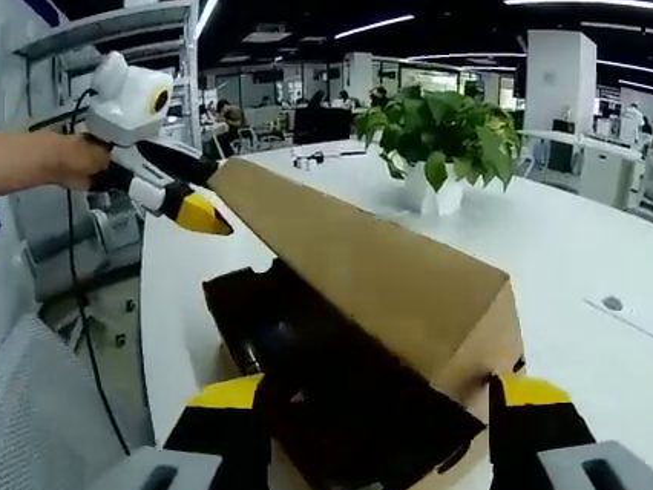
What distance separates the spot at x=601, y=149 from the spot at x=517, y=256?
[A] 3957 millimeters [B] 2737 millimeters
-> B
What's the length of the vector from the spot at x=581, y=346 to the spot at x=212, y=346?
[A] 935 millimeters [B] 465 millimeters
-> B
The spot at x=587, y=54 and the spot at x=630, y=166: distance?
[A] 4338 millimeters [B] 3098 millimeters
-> B
